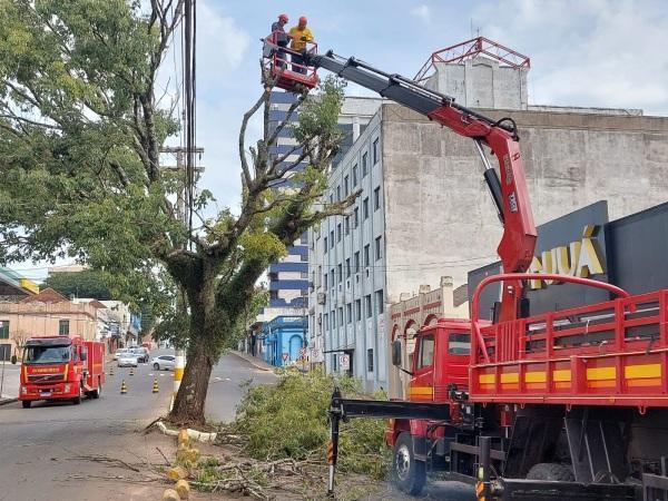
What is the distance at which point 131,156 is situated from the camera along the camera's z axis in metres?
15.9

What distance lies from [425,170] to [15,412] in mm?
23412

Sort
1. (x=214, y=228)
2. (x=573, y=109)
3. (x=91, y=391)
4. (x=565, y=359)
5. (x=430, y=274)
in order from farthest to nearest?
(x=573, y=109), (x=430, y=274), (x=91, y=391), (x=214, y=228), (x=565, y=359)

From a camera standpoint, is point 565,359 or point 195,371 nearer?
point 565,359

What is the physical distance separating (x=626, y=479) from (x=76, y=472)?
8.37 m

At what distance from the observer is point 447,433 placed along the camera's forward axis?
33.6 feet

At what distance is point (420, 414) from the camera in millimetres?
10000

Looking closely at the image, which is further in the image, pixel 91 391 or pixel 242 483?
pixel 91 391

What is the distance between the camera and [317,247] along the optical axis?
5988 centimetres

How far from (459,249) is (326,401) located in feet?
81.2

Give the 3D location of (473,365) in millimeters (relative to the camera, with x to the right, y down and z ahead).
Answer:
(1644, 1356, 8523)

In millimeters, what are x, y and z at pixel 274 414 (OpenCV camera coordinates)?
(-1188, 3275, 14445)

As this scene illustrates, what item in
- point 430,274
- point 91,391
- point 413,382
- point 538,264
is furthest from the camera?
point 430,274

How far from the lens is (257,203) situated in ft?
52.9

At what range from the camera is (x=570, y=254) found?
57.5ft

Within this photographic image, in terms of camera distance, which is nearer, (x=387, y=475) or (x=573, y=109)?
(x=387, y=475)

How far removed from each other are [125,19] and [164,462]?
833cm

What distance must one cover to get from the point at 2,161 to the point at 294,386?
7.73 m

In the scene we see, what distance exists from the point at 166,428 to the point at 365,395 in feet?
14.4

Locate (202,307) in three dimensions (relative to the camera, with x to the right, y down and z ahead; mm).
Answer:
(-2963, 1288, 16266)

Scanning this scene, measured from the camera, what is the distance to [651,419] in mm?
6410

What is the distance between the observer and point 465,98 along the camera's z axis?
44.4m

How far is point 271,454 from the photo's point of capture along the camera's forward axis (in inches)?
502
